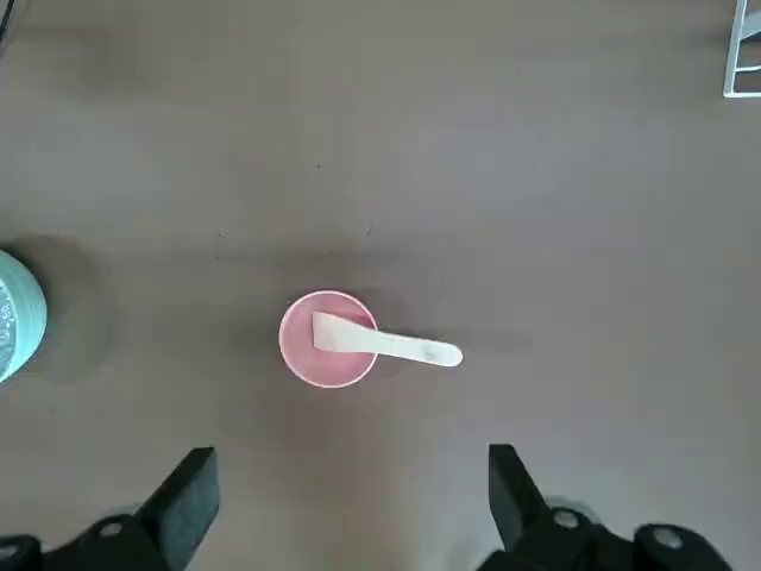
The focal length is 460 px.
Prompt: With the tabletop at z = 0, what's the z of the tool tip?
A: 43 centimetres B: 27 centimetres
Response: A

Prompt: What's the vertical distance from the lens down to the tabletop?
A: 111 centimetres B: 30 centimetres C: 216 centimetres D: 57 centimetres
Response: D

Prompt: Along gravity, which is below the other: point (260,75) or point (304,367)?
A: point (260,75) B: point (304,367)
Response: A

